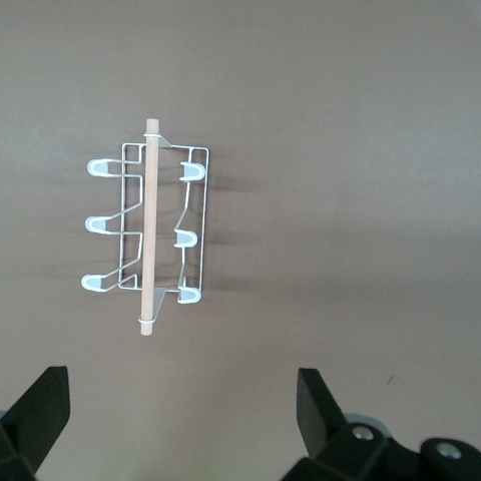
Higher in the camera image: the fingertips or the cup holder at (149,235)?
the cup holder at (149,235)
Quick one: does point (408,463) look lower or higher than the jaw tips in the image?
lower
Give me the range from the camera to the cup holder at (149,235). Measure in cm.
44.8
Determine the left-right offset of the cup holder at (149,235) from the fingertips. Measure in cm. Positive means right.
-5.7
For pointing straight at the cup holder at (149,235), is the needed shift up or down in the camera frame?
up
